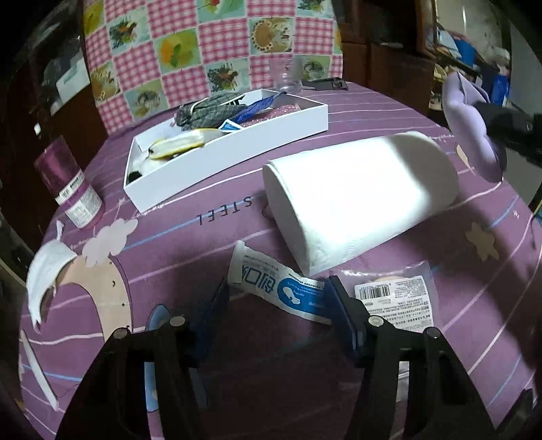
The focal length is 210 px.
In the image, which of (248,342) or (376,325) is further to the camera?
(248,342)

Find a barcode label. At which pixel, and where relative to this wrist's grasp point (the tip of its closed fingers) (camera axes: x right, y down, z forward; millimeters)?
(396, 298), offset (74, 9, -24)

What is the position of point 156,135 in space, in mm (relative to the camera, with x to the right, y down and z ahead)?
(-218, -167, 307)

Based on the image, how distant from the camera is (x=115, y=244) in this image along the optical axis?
0.17m

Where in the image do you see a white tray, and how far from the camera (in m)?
(237,142), 0.211 m

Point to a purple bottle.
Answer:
[71,183]

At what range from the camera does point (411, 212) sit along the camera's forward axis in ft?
0.37

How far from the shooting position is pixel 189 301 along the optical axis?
13.0cm

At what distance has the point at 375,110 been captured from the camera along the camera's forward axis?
1.087 feet

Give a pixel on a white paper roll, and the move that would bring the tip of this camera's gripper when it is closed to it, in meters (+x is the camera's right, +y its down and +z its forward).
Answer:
(356, 200), offset (0.043, -0.049, -0.027)

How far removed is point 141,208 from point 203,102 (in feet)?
0.58

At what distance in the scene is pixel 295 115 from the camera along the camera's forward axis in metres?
0.22

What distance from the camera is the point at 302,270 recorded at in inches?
5.22

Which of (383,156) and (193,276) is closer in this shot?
(383,156)

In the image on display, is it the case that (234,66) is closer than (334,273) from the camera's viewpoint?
No

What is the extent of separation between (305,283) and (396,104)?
480mm

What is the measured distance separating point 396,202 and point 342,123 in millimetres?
235

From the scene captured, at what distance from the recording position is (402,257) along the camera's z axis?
0.429ft

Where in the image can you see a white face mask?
[47,271]

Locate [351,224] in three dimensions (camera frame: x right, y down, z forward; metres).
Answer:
(0.040, -0.001, 0.104)

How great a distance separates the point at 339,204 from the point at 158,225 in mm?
170

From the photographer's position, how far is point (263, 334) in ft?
0.37
